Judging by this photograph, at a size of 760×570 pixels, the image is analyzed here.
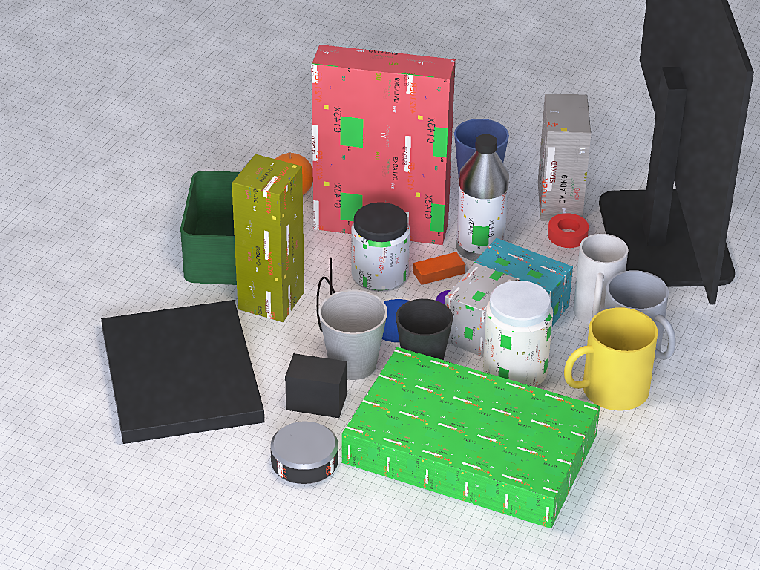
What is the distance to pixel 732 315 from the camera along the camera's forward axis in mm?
2588

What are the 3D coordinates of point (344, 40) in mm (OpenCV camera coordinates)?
(-60, -409, 3123)

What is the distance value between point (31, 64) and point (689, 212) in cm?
115.0

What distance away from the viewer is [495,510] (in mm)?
2296

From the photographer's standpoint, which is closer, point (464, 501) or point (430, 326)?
point (464, 501)

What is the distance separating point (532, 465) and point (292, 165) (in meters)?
0.522

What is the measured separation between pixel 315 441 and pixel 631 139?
33.74 inches

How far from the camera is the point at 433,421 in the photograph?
2.341 m

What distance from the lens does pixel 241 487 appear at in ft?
7.622

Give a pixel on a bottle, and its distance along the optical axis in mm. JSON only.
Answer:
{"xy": [482, 200], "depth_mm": 2603}

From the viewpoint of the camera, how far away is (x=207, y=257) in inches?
102.32

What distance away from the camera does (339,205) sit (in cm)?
269.0

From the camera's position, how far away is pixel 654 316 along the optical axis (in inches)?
96.66

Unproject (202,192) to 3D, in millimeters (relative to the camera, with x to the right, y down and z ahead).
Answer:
(-257, -134, 2713)

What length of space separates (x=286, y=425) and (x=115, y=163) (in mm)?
670

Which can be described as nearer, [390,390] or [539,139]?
[390,390]

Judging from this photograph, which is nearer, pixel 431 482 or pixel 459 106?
pixel 431 482

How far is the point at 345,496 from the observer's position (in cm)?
231.5
